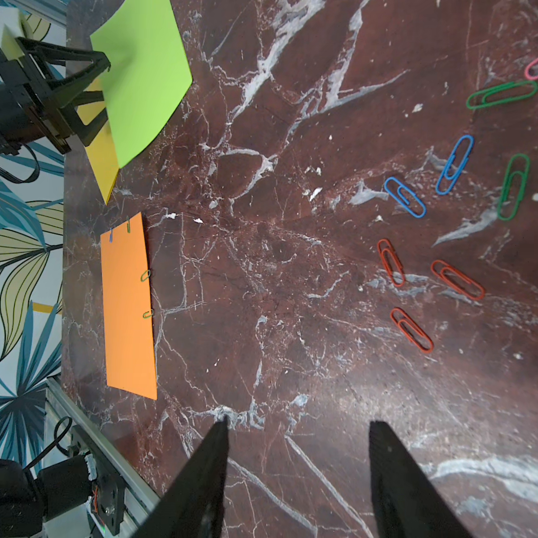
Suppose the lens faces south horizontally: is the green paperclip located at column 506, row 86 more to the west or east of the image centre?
west
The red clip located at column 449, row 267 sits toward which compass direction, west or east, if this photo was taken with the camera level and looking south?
west
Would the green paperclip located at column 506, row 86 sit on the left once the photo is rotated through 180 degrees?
yes
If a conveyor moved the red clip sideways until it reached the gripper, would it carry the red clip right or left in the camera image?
left
